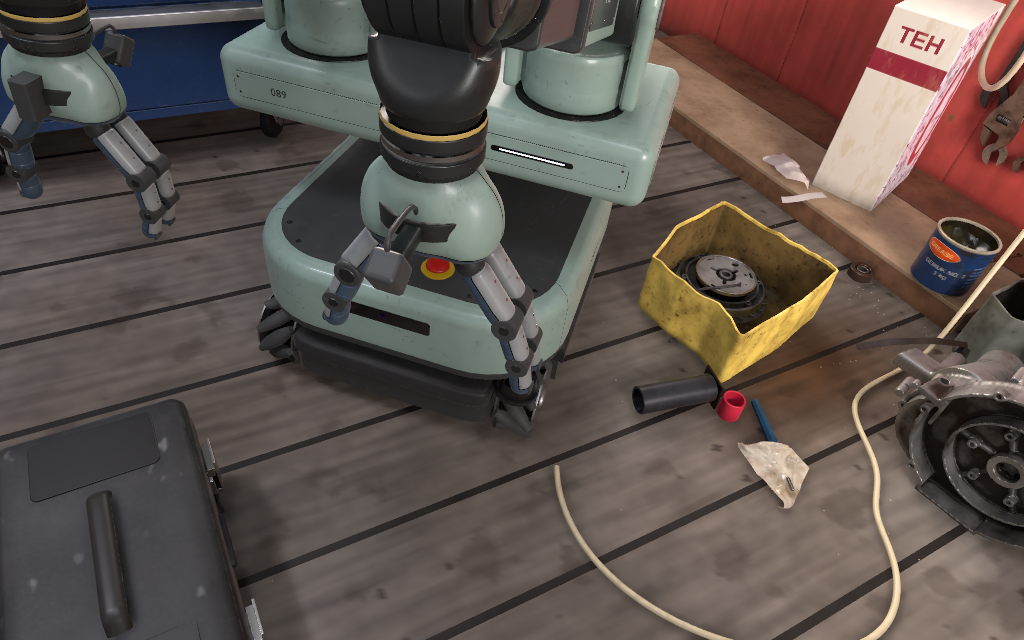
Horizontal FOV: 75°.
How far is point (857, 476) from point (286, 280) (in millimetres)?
939

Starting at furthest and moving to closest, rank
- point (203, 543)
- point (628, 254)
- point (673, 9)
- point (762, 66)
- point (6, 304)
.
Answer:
point (673, 9), point (762, 66), point (628, 254), point (6, 304), point (203, 543)

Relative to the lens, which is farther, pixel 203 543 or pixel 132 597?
pixel 203 543

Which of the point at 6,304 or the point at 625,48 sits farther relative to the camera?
the point at 6,304

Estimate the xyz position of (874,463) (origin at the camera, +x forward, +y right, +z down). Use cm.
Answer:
(108.7, 59.2, 23.4)

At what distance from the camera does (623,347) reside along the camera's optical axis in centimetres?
123.5

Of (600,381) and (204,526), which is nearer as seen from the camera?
(204,526)

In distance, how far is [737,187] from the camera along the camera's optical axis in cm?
169.5

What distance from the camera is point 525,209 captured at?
3.505ft

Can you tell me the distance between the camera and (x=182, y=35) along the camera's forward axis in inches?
52.55

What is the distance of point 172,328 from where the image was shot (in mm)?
1157

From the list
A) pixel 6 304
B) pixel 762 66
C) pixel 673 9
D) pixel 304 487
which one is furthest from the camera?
pixel 673 9

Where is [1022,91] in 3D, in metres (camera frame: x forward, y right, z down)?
(1.462, 1.121, -0.502)

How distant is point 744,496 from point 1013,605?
383mm

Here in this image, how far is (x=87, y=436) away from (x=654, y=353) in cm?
88.8

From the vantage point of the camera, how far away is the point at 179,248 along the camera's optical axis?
1.310m

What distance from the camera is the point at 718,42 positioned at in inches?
87.73

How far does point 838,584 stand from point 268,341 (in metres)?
0.919

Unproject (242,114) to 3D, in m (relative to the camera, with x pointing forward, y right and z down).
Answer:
(1.711, -0.692, -0.528)

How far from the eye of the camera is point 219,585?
2.207 feet

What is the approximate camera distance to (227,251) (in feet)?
4.325

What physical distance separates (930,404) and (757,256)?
46.7cm

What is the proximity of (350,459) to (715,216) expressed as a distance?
2.902 feet
